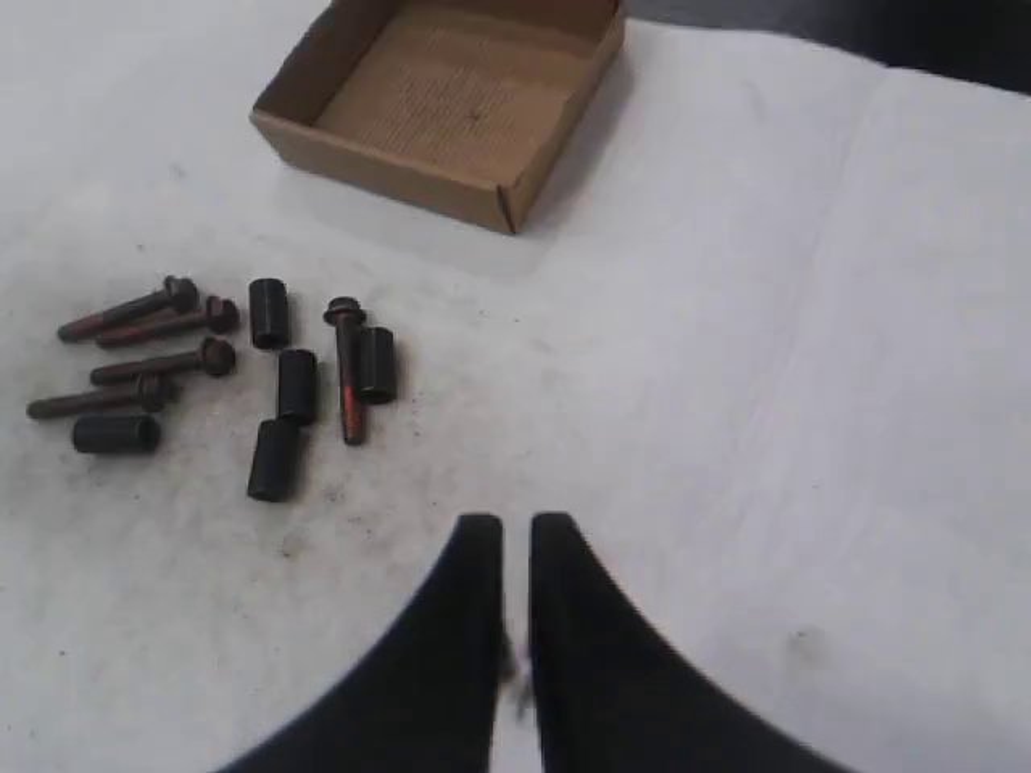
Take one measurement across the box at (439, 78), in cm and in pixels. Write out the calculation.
True size ≈ 16.9 cm
Edge pixels: (304, 35), (577, 122)
Apparent size = sqrt((577 - 304)^2 + (122 - 35)^2) = 287 px
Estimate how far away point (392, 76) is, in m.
0.47
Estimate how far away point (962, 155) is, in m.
0.38
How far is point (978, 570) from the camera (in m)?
0.29
